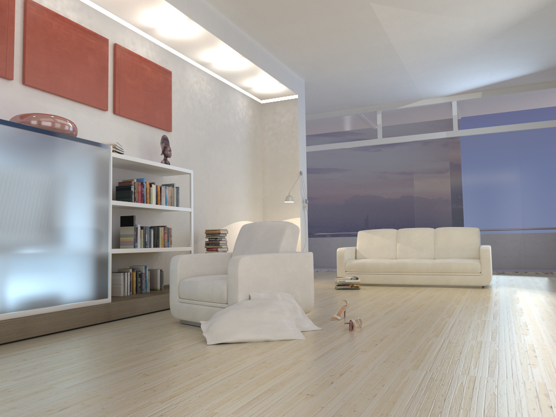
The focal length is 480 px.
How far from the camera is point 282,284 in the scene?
12.5 feet

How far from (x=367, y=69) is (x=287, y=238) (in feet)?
16.7

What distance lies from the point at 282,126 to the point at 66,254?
532 centimetres

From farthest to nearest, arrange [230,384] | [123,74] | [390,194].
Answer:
[390,194]
[123,74]
[230,384]

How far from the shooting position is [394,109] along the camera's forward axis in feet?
33.9

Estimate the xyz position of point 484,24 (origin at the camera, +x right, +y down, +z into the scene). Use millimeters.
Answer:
(2818, -2507, 6568)

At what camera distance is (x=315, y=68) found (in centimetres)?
810

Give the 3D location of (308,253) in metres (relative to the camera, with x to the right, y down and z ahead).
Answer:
(0.26, 0.38, 4.08)

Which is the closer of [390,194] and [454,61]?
[454,61]

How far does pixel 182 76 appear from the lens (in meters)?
6.52

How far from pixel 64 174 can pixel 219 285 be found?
1529 millimetres

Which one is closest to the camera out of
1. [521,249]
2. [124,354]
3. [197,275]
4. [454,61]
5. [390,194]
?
[124,354]

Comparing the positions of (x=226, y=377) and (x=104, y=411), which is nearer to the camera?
(x=104, y=411)

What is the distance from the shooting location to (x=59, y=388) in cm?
225

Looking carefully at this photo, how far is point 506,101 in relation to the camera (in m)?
9.94

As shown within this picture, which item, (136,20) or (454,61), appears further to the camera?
(454,61)

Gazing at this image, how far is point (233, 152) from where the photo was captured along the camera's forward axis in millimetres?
7704

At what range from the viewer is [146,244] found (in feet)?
16.8

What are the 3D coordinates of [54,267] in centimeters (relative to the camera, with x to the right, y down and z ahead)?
(-172, 46, 371)

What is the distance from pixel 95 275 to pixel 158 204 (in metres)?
1.32

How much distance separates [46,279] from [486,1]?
5.78 metres

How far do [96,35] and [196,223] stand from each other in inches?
106

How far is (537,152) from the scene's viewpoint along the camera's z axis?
9.12 meters
